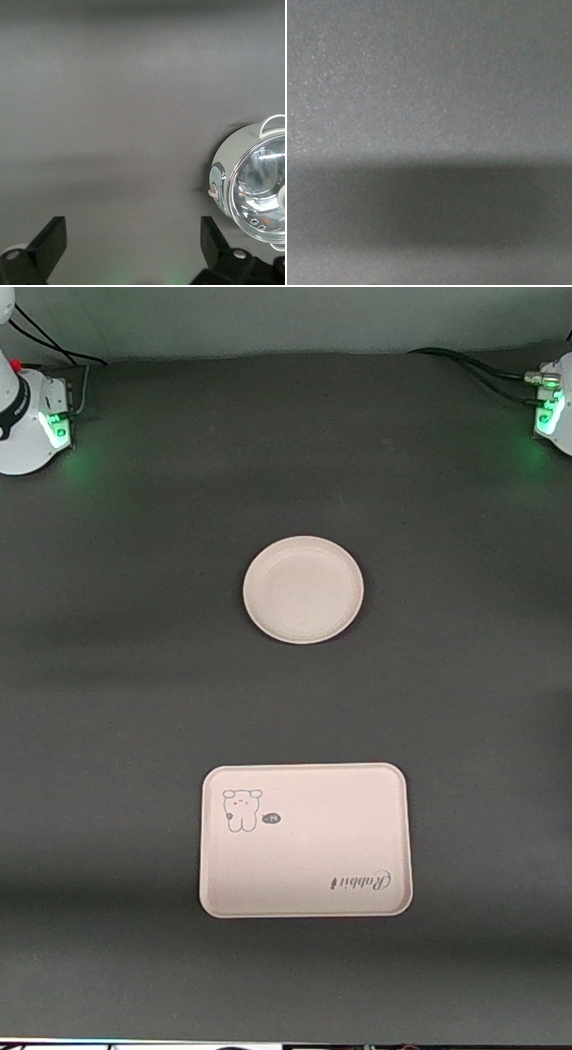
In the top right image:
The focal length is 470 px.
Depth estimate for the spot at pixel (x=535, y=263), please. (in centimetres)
It's 16.0 cm away.

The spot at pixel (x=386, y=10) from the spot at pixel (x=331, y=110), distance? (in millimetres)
The distance is about 37 mm.

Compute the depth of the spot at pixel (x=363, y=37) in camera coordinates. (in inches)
It's roughly 6.1 in from the lens.

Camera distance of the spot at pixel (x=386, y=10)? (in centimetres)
Roughly 15.5 cm from the viewpoint.

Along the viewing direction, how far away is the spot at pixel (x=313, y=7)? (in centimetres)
Depth: 15.3 cm.

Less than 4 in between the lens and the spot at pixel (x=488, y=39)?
no

